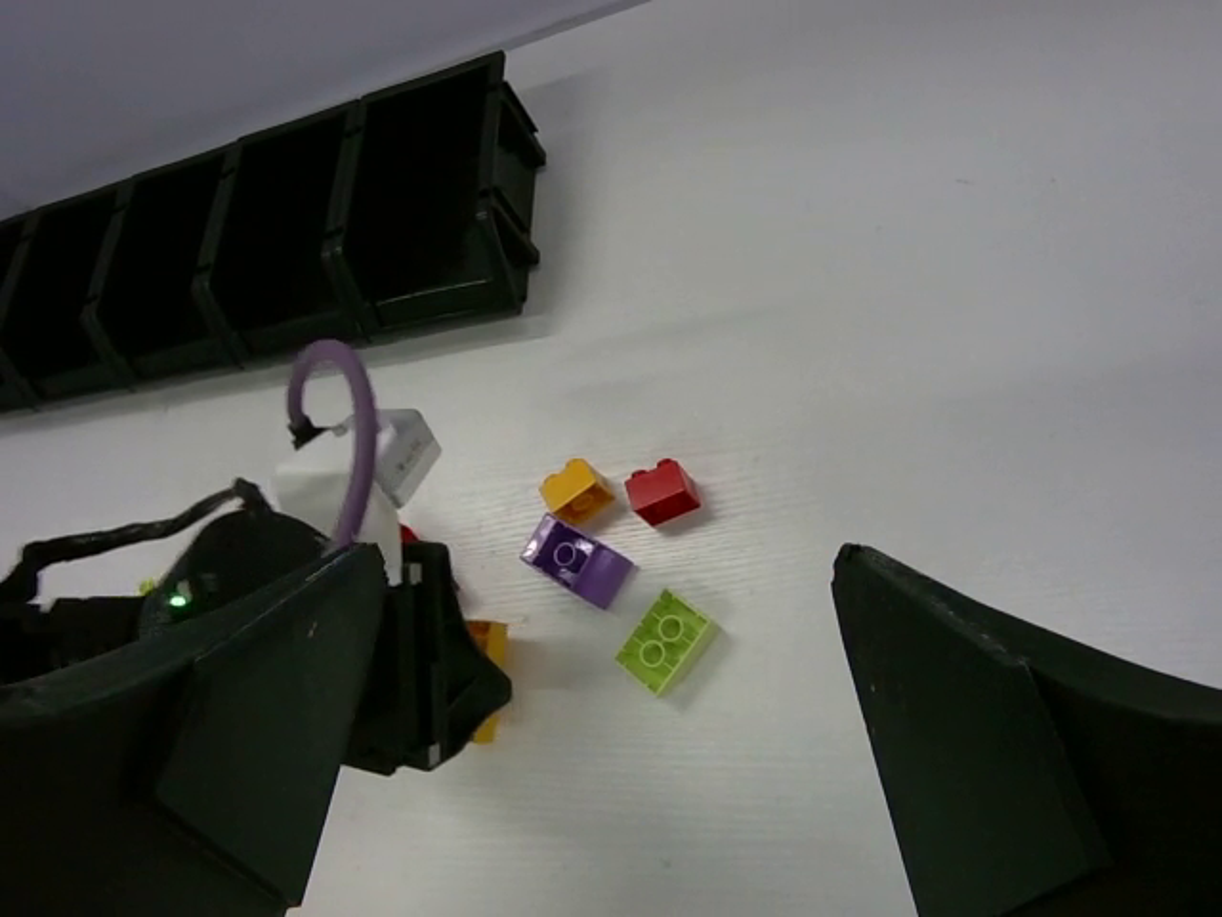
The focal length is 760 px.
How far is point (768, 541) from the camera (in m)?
0.406
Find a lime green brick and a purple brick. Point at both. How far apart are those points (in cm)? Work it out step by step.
Lime green brick: pixel (673, 635), depth ≈ 39.3 cm
Purple brick: pixel (566, 554), depth ≈ 43.0 cm
Gap in the image plane ≈ 6.9 cm
Depth gap = 43.0 - 39.3 = 3.7 cm
Distance = √(gap in the image plane² + depth gap²) = √(6.9² + 3.7²) = 7.8 cm
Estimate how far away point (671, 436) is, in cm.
45.0
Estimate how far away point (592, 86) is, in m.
0.584
